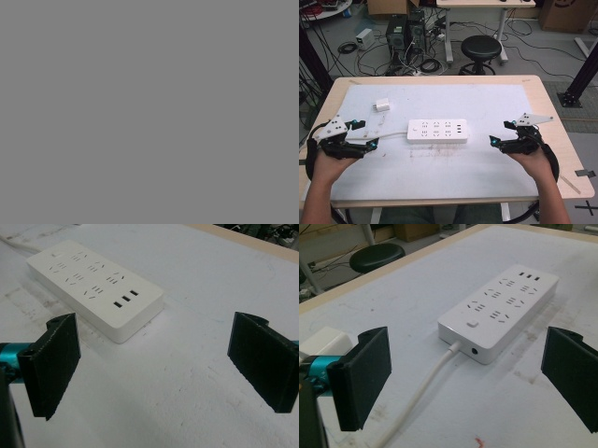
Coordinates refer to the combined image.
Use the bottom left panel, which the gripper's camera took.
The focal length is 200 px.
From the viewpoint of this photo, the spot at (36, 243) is 39.5 cm away.
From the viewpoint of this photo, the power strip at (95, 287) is 26.3 cm away.
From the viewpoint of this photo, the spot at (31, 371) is 6.9 cm away.
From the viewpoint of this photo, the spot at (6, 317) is 26.8 cm away.
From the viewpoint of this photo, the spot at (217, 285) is 31.2 cm away.
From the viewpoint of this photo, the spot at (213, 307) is 28.2 cm away.
